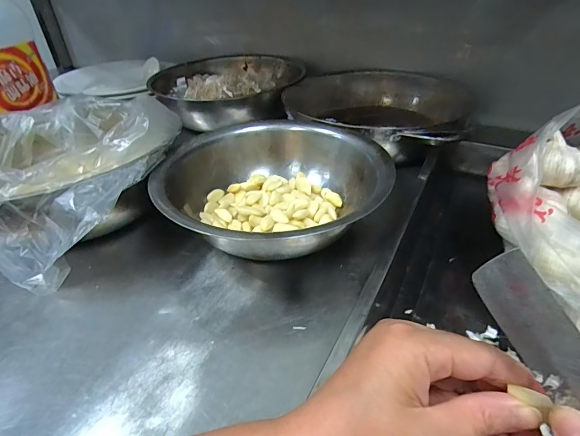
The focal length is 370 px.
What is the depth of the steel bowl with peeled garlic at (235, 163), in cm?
45.9
